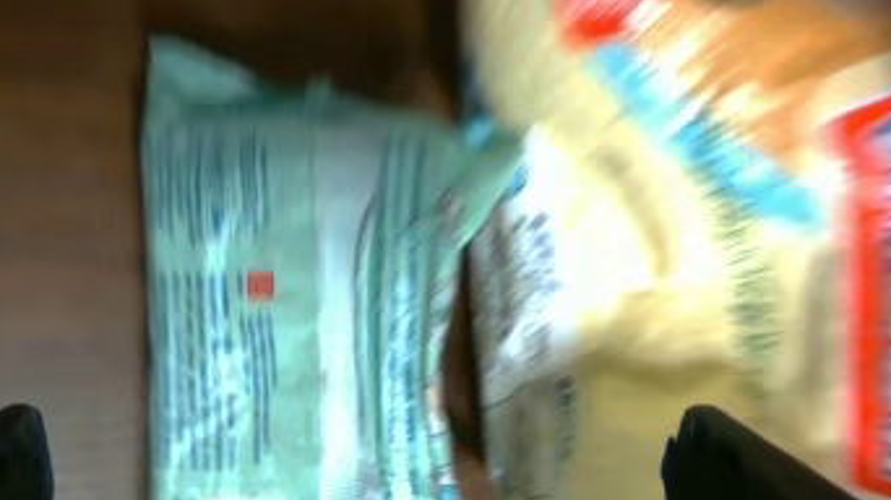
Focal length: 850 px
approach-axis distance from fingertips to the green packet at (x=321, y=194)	0.07 meters.
